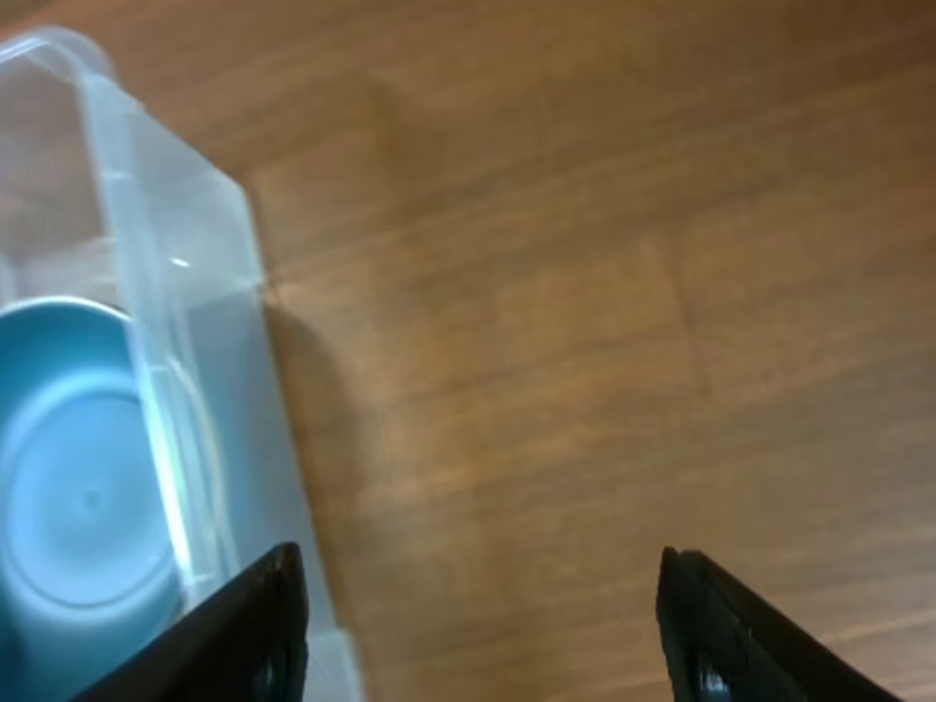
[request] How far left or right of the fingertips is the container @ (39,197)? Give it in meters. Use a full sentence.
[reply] The lateral shift required before the jaws line up with the container @ (39,197) is 0.253 meters to the left.
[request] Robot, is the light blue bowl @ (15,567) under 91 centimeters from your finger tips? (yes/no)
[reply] Yes
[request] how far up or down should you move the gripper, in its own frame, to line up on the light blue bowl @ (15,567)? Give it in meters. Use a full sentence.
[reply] For the arm to point straight at the light blue bowl @ (15,567), its up/down shift in the tool frame is 0.204 meters down.
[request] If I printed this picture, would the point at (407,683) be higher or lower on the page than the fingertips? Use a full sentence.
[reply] In the picture, the point at (407,683) appears lower than the fingertips.
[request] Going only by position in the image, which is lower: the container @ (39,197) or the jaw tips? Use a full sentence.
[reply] The jaw tips are lower in the image.
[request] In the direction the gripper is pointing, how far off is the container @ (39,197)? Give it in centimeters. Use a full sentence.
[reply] Along the gripper's pointing direction, the container @ (39,197) lies ahead of the fingertips by 28.1 centimeters.
